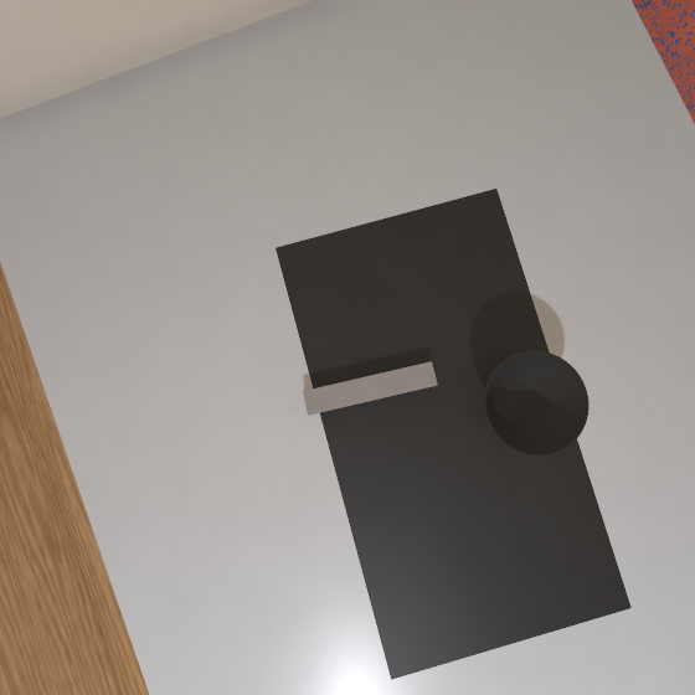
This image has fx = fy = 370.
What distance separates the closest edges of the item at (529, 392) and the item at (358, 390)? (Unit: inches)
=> 1.9
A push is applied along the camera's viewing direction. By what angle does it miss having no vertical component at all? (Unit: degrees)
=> 85
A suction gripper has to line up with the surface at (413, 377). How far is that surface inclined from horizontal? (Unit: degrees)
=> 0
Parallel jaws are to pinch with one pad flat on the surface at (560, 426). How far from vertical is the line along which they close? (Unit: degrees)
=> 63
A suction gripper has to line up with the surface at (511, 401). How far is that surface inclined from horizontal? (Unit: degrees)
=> 0
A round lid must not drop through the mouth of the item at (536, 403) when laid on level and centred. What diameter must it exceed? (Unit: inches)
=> 3.9
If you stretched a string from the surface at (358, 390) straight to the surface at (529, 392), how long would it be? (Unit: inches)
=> 7.5
